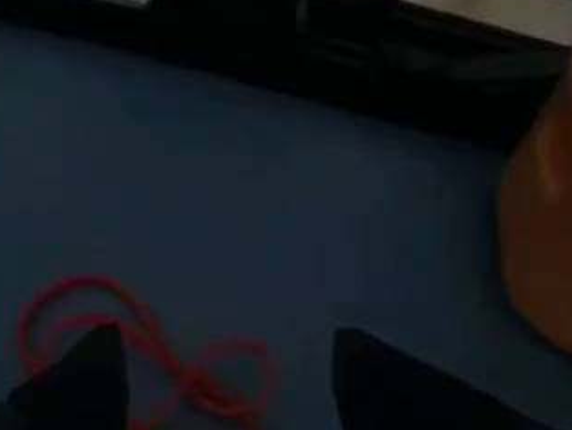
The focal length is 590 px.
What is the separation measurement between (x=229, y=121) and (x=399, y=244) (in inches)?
3.20

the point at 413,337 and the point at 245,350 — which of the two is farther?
the point at 413,337

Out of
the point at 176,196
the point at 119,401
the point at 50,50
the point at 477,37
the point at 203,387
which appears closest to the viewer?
the point at 119,401

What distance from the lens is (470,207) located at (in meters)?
0.25

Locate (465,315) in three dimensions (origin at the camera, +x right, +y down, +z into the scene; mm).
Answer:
(59, 34, 209)

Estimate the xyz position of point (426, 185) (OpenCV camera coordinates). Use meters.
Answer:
(0.055, -0.011, 0.251)

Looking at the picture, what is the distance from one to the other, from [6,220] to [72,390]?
0.392ft

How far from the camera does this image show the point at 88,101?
0.731ft

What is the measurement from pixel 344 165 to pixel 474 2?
0.648 ft

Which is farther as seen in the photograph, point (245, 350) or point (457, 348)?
point (457, 348)

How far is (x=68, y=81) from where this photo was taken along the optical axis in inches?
8.95

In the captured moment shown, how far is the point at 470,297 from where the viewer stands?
21.6cm

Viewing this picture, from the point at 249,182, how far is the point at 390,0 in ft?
0.44

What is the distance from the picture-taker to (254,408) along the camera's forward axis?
0.528 feet

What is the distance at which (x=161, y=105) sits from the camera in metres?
0.23

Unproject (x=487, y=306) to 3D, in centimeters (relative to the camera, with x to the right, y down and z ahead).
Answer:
(6.8, 3.2, 21.6)

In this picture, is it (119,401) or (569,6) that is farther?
(569,6)

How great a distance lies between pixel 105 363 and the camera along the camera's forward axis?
0.08 meters

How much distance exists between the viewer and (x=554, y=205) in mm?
195

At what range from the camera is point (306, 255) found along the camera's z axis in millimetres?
205

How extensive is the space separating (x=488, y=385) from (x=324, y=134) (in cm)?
11.5

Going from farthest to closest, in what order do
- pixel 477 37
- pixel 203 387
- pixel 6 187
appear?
pixel 477 37 > pixel 6 187 > pixel 203 387
